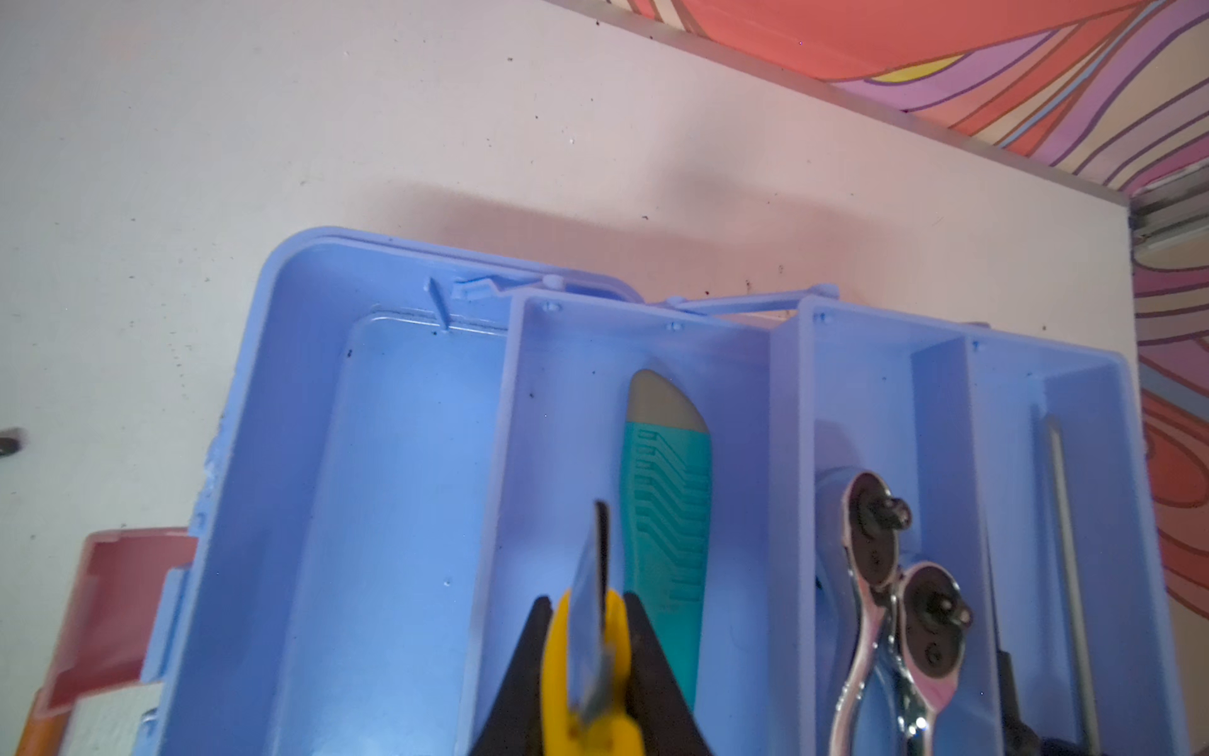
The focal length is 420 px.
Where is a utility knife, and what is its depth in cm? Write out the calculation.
Pixel: (668, 523)
Endpoints: (623, 538), (708, 538)
Size in pixels = 708 - 623 = 85 px
Physical size ~ 3.0 cm
Distance from the camera = focal length * physical size / size in pixels = 420 * 3.0 / 85 = 14.8 cm
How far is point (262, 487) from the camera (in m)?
0.166
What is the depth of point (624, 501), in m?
0.151
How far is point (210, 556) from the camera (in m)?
0.141
